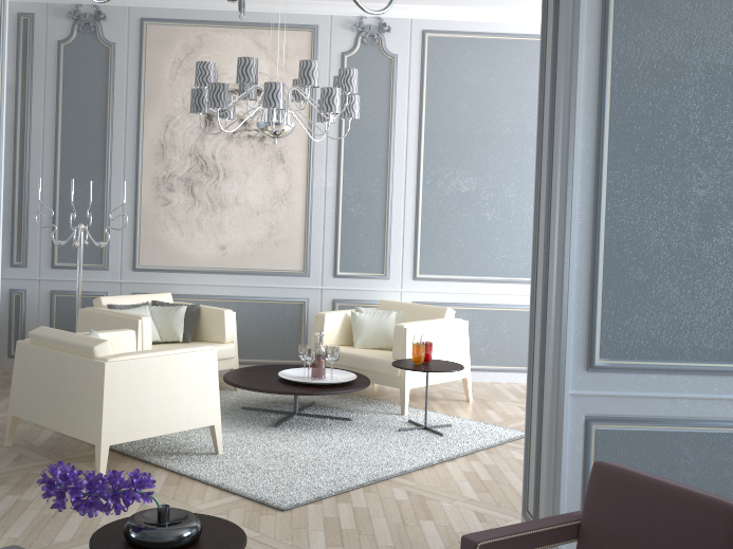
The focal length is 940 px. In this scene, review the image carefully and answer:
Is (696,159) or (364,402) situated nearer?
(696,159)

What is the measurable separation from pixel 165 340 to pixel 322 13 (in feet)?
8.55

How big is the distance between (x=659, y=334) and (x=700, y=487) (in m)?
0.56

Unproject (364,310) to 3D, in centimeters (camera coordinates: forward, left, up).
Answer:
(647, 2, -24)

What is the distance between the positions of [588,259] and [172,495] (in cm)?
206

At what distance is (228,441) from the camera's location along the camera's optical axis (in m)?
5.00

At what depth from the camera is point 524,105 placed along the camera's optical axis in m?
6.92

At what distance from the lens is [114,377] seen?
4254 mm

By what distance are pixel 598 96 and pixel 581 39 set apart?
207mm

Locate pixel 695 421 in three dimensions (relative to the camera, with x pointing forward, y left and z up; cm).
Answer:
(340, -116, -52)

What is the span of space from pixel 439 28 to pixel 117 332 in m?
3.34

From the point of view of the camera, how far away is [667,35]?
3280 mm

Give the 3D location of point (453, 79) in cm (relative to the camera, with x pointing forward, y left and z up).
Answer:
(687, -64, 143)

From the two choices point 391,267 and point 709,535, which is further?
point 391,267

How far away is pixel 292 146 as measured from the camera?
6.81m

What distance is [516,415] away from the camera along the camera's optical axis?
6.00 metres

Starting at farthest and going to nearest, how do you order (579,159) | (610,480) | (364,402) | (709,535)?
(364,402)
(579,159)
(610,480)
(709,535)

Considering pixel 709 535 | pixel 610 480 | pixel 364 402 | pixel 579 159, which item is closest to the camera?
pixel 709 535

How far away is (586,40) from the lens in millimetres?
3259

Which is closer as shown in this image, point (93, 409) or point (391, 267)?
point (93, 409)

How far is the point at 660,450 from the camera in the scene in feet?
11.1

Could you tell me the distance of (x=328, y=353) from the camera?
18.2ft

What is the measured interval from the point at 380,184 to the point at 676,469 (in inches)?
152
